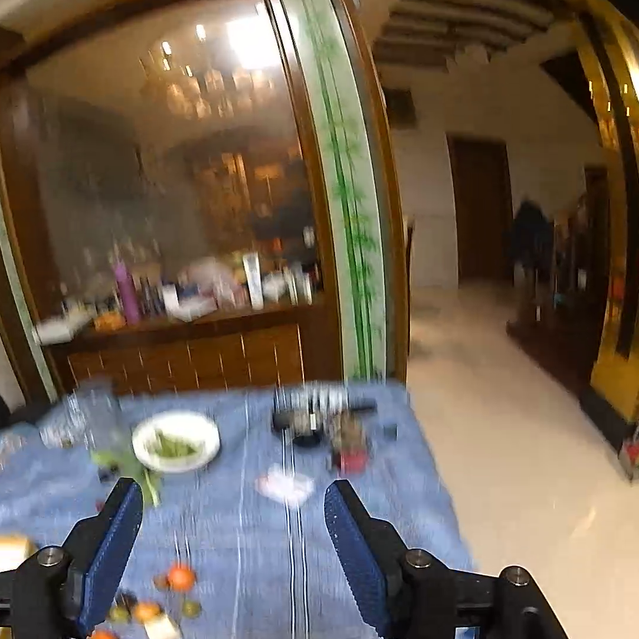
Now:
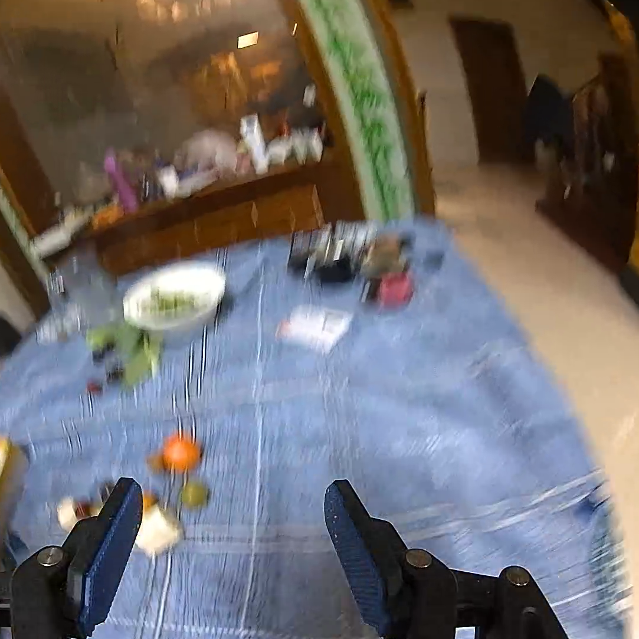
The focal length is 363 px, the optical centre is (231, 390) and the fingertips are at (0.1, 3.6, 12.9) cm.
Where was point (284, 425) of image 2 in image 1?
[257, 566]
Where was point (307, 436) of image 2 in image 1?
[274, 575]
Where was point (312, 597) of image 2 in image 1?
out of view
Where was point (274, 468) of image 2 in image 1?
[249, 595]
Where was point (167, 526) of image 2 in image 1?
[170, 627]
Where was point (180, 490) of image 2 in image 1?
[180, 604]
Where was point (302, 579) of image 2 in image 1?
out of view
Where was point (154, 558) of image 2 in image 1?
out of view
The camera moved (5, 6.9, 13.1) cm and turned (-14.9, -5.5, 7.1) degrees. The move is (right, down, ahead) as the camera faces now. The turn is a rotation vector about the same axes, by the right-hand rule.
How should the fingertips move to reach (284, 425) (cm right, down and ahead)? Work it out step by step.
Same point in image 1: (257, 566)
Lens distortion: too large to triangulate
Depth ≈ 34.1 cm
Right of the camera = (x - centre x) * depth / focal length = (284 - 231) * 34.1 / 363 = 5.0 cm
Down from the camera = (y - centre y) * depth / focal length = (425 - 390) * 34.1 / 363 = 3.3 cm
Offset = (right, down, depth) - fingertips = (5.0, 3.3, 34.1) - (0.1, 3.6, 12.9) = (4.9, -0.3, 21.2) cm
Would the fingertips close on that exact spot? no
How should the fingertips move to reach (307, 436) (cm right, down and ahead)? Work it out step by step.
Same point in image 1: (274, 575)
Lens distortion: too large to triangulate
Depth ≈ 32.3 cm
Right of the camera ≈ 6.9 cm
Down from the camera ≈ 4.3 cm
Offset = (right, down, depth) - fingertips = (6.9, 4.3, 32.3) - (0.1, 3.6, 12.9) = (6.8, 0.7, 19.4) cm
Would the fingertips close on that exact spot? no
